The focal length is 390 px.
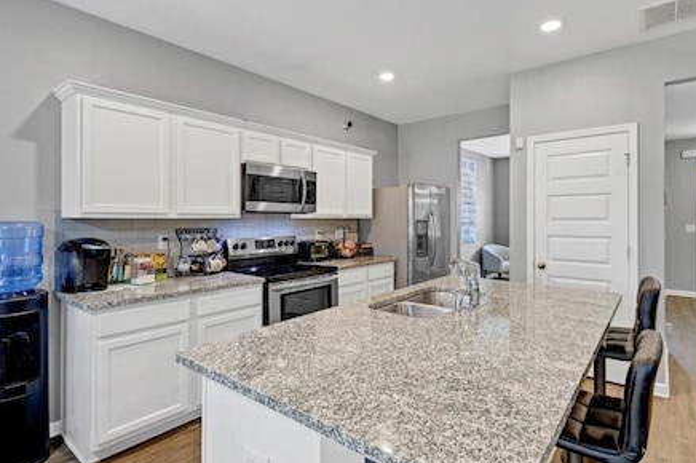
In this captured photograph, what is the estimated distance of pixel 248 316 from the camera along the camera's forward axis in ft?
9.70

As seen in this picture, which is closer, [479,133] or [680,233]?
[479,133]

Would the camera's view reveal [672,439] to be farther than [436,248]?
No

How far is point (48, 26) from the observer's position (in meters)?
2.60

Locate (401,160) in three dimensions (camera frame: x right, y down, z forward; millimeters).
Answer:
(810, -1056, 5595)

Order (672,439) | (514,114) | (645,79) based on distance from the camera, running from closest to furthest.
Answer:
(672,439) < (645,79) < (514,114)

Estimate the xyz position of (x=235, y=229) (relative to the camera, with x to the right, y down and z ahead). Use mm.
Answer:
(-991, -38, 3634)

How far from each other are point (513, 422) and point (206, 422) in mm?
1008

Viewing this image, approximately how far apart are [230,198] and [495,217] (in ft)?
20.5

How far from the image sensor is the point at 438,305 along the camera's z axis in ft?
7.75

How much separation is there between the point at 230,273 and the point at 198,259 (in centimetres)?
30

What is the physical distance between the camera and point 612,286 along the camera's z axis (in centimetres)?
309

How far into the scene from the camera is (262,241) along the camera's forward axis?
3.79 m

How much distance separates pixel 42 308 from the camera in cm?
235

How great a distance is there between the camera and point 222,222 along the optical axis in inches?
139

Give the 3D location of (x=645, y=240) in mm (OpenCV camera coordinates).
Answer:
(2400, 65, 2933)

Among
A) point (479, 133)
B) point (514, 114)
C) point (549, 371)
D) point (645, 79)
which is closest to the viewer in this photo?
point (549, 371)

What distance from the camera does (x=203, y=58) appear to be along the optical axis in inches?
133

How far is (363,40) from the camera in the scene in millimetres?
3002

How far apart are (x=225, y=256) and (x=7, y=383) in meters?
1.54

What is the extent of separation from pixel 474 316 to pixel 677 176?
6872 millimetres

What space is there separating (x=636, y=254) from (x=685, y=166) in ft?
16.0

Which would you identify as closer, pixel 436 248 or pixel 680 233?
pixel 436 248
